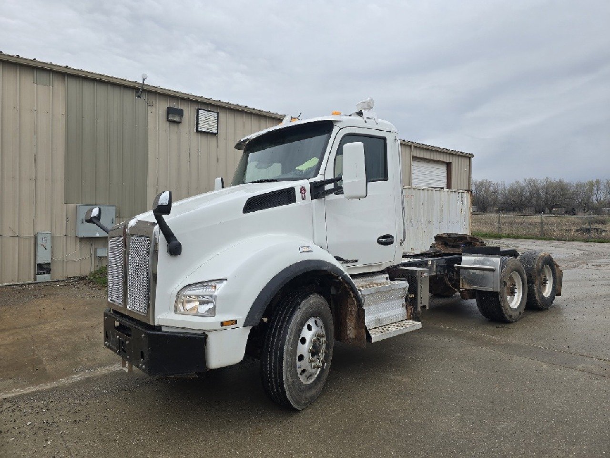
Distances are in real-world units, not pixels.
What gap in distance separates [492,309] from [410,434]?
4002 millimetres

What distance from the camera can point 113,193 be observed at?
398 inches

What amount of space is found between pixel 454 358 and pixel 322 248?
7.33 ft

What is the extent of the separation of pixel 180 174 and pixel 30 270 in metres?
3.99

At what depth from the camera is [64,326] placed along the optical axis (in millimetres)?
6434

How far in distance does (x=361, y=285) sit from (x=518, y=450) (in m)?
2.08

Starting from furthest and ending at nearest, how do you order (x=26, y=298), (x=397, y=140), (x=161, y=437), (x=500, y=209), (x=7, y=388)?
(x=500, y=209) > (x=26, y=298) > (x=397, y=140) > (x=7, y=388) > (x=161, y=437)

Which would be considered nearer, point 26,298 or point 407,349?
point 407,349

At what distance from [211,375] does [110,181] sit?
7.06 metres

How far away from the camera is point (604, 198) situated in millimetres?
62812

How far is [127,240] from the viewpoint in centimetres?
355

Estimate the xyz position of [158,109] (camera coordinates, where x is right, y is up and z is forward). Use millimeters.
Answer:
(-3616, 2967, 10680)

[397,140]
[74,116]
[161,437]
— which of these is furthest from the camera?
[74,116]

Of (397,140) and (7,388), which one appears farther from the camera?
(397,140)

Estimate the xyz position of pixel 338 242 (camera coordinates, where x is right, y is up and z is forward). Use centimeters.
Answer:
(34, -13, 439)

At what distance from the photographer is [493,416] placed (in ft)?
11.6

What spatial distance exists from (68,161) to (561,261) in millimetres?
15690

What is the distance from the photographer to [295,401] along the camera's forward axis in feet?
11.6

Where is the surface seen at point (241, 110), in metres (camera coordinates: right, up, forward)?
(-1.75, 3.26, 11.88)

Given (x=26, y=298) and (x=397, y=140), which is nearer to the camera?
(x=397, y=140)

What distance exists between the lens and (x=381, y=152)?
4949 millimetres

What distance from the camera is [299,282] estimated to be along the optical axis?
386cm

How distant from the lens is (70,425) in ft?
11.4
